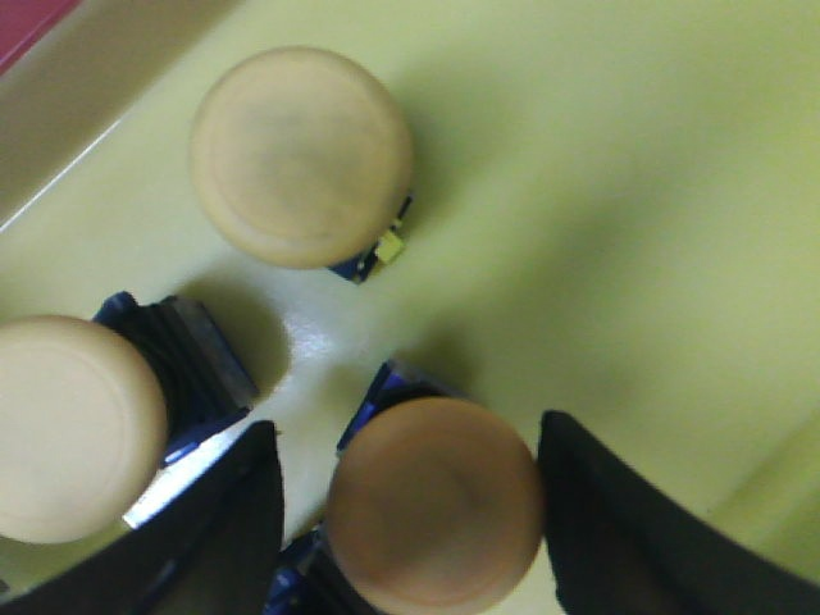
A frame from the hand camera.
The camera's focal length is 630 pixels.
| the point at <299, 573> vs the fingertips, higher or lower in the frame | lower |
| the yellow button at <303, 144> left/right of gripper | left |
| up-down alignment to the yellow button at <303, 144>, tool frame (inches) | up: 2.2 |
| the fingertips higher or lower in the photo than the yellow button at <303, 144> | lower |
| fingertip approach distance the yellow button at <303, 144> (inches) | 0.5 |
